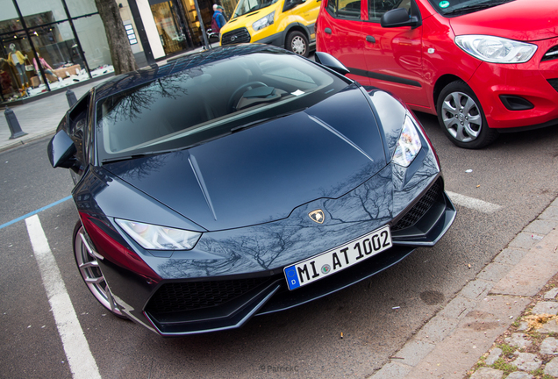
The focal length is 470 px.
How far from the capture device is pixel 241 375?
2.30m

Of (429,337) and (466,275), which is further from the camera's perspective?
(466,275)

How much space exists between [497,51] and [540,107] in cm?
54

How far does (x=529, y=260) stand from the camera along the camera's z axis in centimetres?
260

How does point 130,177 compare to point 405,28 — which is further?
point 405,28

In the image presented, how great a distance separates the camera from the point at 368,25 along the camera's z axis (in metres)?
5.04

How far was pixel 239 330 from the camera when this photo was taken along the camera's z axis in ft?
8.67

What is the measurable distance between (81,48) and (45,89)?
2.23m

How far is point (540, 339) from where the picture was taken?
1998mm

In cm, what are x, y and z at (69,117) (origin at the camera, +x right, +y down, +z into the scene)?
(-192, -66, 430)

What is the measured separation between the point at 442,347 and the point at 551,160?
234cm

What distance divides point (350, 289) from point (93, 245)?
147 centimetres

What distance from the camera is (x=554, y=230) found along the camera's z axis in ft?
9.29

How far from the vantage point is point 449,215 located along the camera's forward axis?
2.61 metres

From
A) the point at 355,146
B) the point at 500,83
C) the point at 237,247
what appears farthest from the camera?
the point at 500,83

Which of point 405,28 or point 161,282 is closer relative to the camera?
point 161,282

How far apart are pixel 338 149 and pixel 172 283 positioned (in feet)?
3.68

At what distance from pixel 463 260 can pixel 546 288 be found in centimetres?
51

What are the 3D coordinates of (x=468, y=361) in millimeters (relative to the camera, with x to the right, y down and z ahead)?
(812, 741, 2008)

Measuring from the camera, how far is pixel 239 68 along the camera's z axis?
3.56m

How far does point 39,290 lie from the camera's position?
143 inches

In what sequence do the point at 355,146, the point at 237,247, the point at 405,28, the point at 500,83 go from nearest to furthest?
the point at 237,247 < the point at 355,146 < the point at 500,83 < the point at 405,28

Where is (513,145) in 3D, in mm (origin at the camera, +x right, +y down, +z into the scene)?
(2080, -393, 4141)
